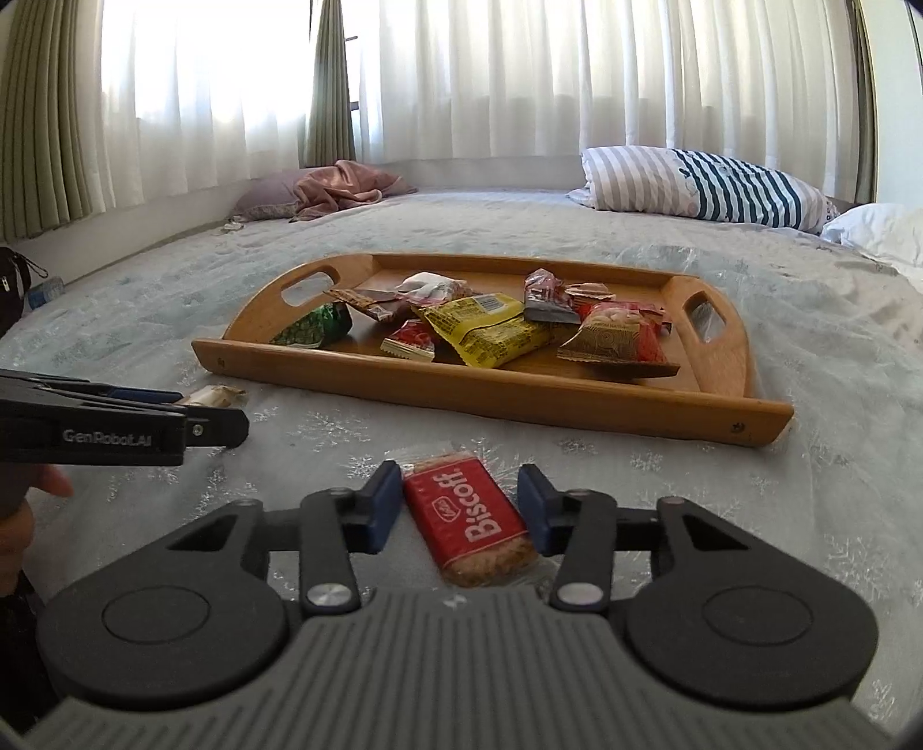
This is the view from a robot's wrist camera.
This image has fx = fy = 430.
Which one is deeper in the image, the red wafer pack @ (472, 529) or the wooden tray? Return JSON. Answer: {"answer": "wooden tray"}
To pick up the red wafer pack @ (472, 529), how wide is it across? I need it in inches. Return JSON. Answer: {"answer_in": 1.1}
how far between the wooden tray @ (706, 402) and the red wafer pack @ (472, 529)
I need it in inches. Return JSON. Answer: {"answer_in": 5.2}
